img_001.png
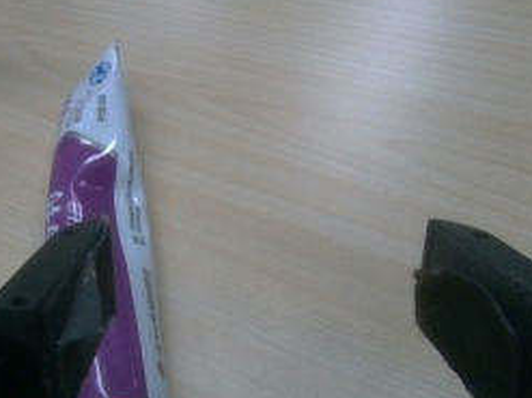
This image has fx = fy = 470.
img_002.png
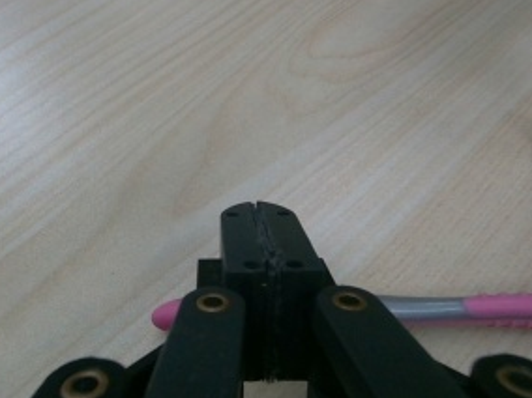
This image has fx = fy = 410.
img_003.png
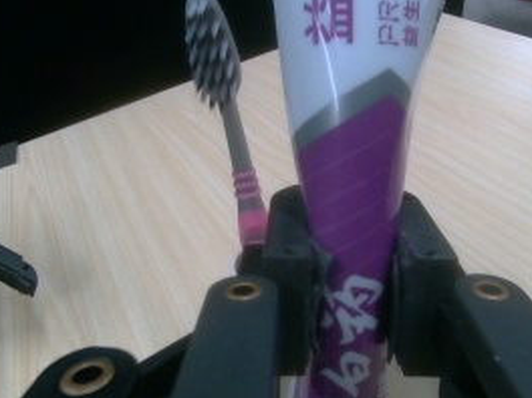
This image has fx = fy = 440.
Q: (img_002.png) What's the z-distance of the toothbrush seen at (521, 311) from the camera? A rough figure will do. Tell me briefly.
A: It's about 11 centimetres away.
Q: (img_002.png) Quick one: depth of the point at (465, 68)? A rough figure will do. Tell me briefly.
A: Looks like 17 centimetres.
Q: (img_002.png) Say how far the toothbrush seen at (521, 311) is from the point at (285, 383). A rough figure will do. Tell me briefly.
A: Roughly 6 centimetres in a straight line.
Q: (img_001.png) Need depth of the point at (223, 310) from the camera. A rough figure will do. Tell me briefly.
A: Looks like 16 centimetres.
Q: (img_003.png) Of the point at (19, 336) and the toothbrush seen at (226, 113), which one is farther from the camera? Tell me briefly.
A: The farther one is the point at (19, 336).
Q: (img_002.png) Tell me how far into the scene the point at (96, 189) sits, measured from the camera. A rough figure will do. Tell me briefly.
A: Roughly 14 centimetres from the viewpoint.
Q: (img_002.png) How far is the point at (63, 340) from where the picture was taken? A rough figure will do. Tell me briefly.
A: About 11 centimetres from the camera.
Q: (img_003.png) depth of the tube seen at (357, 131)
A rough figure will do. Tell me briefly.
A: Its depth is about 7 centimetres.
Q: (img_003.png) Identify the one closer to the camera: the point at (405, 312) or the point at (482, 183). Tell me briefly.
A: That's the point at (405, 312).
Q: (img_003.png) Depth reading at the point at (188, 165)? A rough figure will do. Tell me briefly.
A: Looks like 39 centimetres.
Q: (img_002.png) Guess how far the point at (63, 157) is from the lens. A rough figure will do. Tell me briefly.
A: Depth: 15 centimetres.
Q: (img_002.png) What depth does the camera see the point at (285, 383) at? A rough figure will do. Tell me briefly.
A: I'd estimate 10 centimetres.
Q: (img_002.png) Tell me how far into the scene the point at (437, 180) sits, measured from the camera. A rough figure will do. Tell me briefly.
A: Estimated at 14 centimetres.
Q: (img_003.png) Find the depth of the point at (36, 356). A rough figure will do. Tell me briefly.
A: Its depth is about 27 centimetres.
